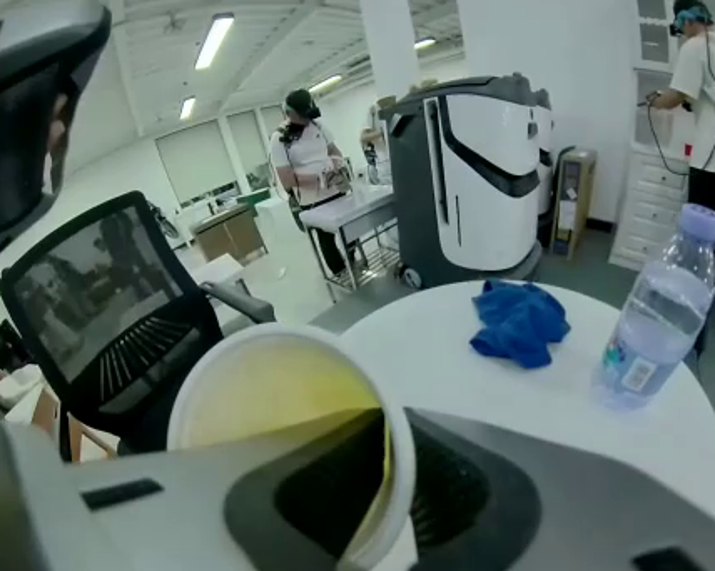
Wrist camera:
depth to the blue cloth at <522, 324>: 24 centimetres
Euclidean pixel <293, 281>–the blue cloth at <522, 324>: 245 centimetres
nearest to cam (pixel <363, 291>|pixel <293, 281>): Pixel <363, 291>
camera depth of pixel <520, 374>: 23 centimetres
